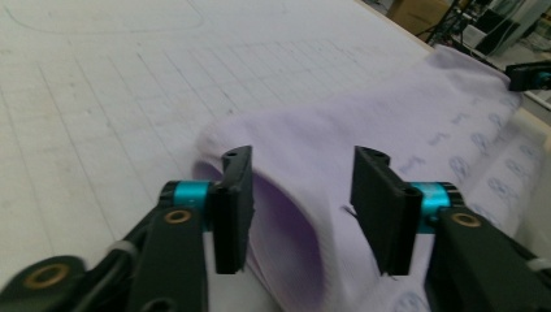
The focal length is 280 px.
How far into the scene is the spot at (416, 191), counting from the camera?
~7.4 centimeters.

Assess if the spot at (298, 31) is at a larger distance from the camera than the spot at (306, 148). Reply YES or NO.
YES.

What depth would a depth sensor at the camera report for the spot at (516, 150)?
~29.0 centimeters.

